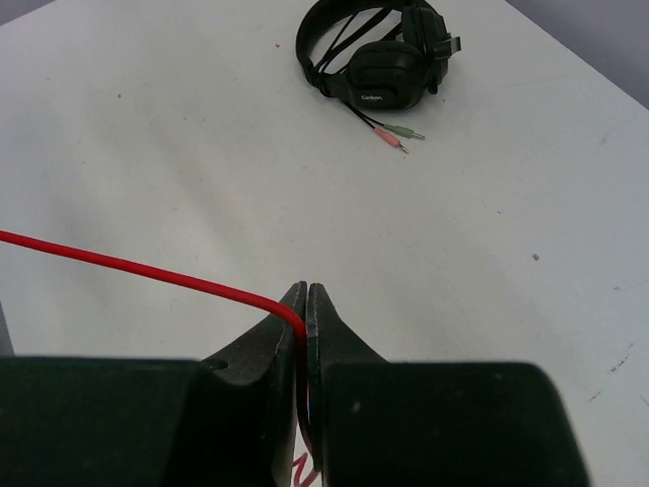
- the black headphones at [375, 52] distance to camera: 15.8 in.
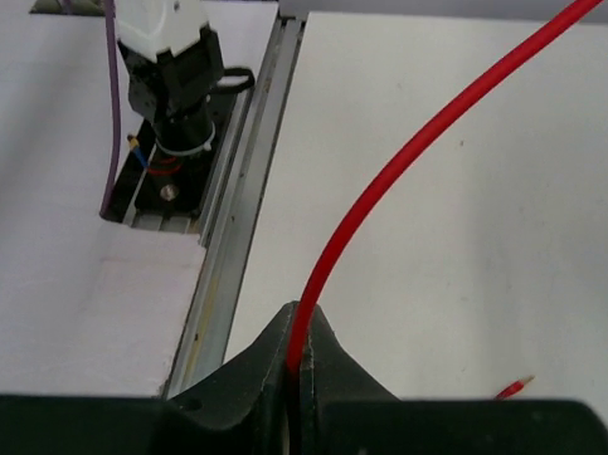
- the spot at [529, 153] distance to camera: 21.1 in.
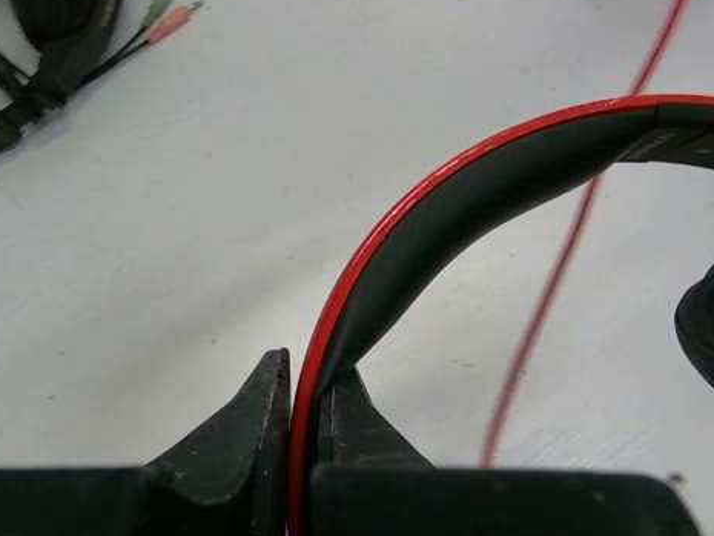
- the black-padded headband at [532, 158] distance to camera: 5.1 in.
